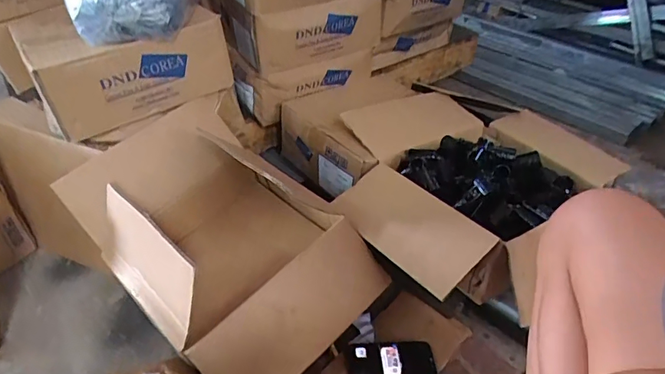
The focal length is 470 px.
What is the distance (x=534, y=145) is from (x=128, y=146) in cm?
93.5

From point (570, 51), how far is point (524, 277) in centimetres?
147.5

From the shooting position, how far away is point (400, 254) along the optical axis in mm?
728

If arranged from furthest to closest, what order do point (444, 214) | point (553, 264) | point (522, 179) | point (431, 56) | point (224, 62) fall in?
point (431, 56) → point (224, 62) → point (522, 179) → point (444, 214) → point (553, 264)

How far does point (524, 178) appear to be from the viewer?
0.860 meters

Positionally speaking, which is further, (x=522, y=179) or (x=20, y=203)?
(x=20, y=203)

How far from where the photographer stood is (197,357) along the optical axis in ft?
2.152

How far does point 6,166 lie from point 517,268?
985 millimetres

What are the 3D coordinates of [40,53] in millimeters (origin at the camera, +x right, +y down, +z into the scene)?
(-499, -229, 808)

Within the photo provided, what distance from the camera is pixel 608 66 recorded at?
1808 mm

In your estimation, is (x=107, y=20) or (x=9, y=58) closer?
(x=107, y=20)

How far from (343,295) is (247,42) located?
1.965 feet

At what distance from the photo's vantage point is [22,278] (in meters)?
0.965

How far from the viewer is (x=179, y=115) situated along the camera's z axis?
3.042ft

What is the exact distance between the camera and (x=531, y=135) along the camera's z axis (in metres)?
1.153

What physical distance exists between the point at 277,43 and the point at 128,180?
0.409 m

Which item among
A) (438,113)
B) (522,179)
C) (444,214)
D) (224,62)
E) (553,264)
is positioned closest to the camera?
(553,264)

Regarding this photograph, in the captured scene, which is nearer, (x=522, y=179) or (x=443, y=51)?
(x=522, y=179)

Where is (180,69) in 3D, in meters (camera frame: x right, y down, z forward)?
(-0.286, -0.222, 0.885)

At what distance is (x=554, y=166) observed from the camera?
91.3 centimetres

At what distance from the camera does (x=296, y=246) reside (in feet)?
2.908

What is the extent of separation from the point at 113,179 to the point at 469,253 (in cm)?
64.3

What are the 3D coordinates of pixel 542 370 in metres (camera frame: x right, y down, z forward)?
(0.250, 0.217, 0.557)
